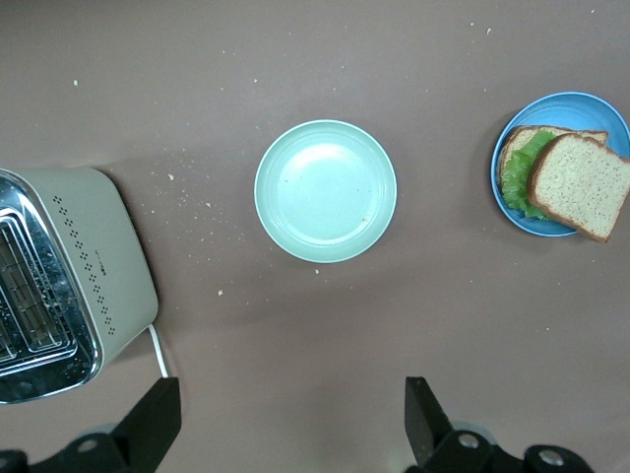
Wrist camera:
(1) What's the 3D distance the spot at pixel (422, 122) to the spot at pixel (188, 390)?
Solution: 54.6cm
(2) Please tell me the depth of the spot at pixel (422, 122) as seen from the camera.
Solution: 53.6cm
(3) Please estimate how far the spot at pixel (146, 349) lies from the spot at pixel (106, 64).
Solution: 41.9cm
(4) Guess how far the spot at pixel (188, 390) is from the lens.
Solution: 61.0cm
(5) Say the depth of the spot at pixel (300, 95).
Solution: 52.7cm
